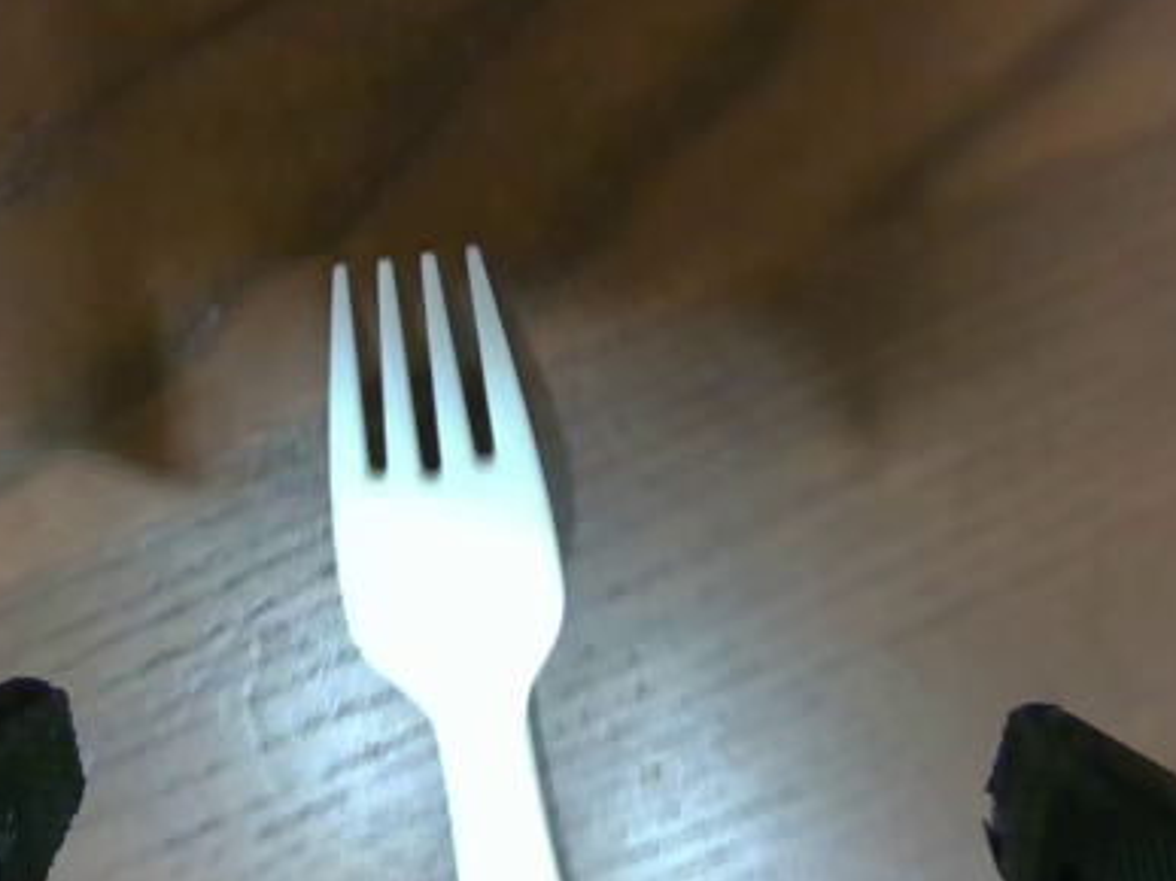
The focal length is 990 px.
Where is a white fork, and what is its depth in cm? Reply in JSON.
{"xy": [445, 533], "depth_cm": 11.4}
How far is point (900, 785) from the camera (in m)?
0.135
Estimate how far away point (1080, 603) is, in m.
0.128
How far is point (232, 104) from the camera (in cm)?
10.9
